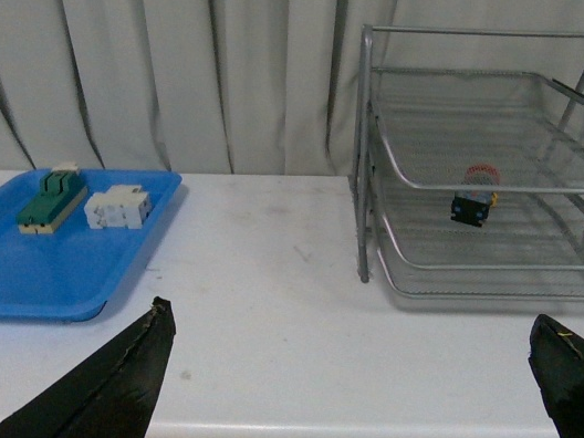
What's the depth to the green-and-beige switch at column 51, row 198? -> 61.4 centimetres.
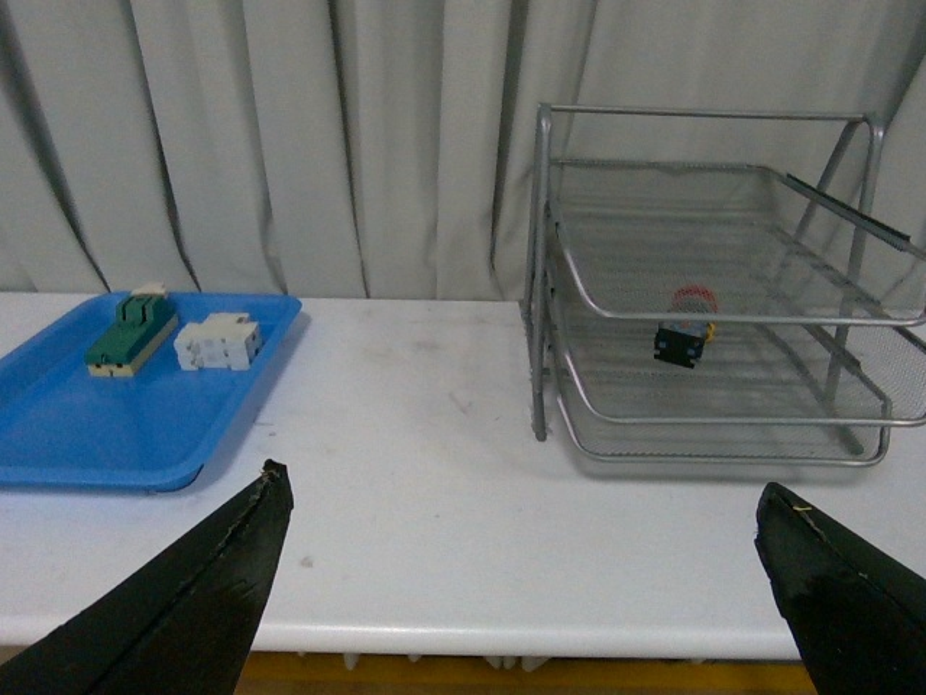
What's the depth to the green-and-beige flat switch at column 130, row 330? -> 61.3 centimetres.
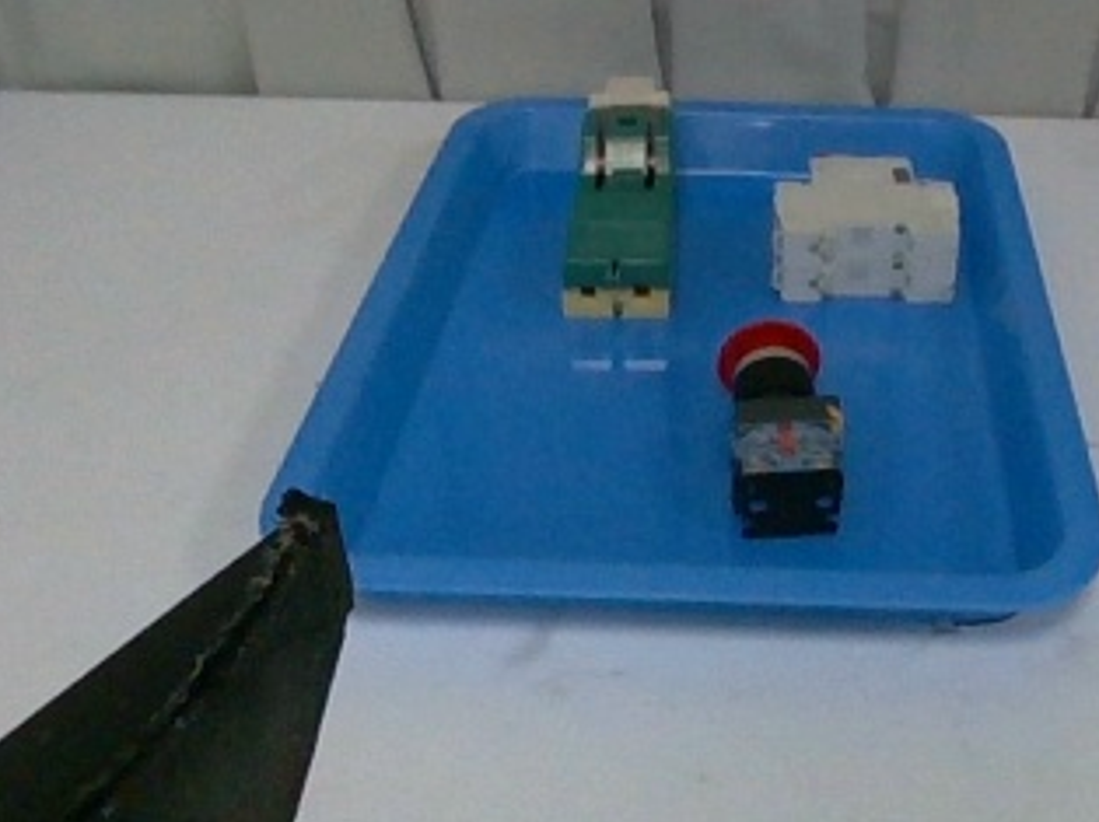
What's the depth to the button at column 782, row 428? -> 46.6 centimetres.
